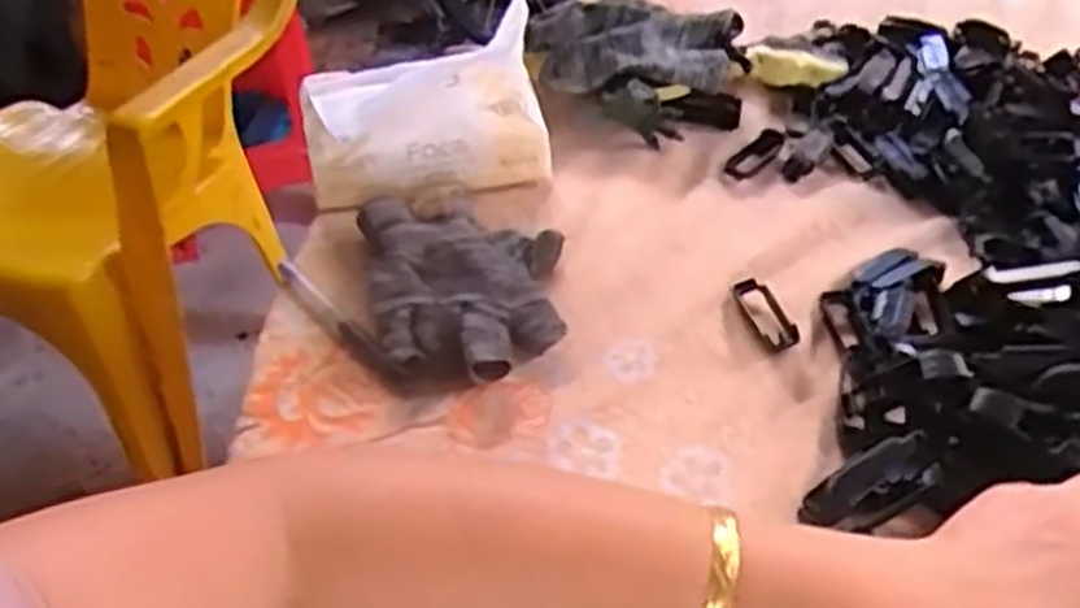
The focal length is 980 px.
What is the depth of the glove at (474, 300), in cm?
50.8
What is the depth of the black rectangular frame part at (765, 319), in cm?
50.7
